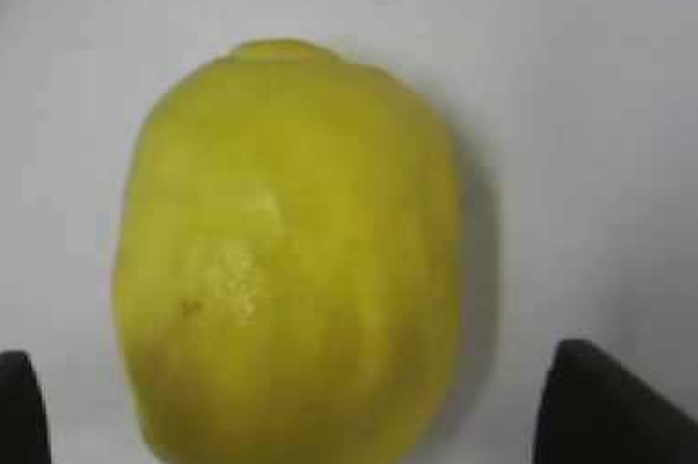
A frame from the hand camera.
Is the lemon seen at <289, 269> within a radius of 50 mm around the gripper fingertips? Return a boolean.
True
